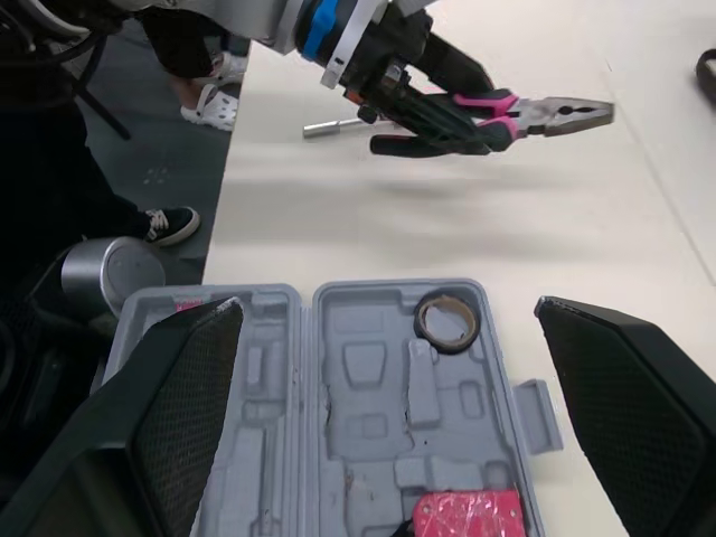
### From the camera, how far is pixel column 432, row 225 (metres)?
Maybe 0.358 m.

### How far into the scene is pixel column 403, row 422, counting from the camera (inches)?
Its depth is about 10.5 in.

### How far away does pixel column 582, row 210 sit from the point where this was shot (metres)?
Roughly 0.377 m from the viewpoint.

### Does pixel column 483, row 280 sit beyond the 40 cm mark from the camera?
No

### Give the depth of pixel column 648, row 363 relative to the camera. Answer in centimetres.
Roughly 6.6 cm from the viewpoint.

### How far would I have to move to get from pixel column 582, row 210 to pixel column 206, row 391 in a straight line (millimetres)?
approx 379 mm

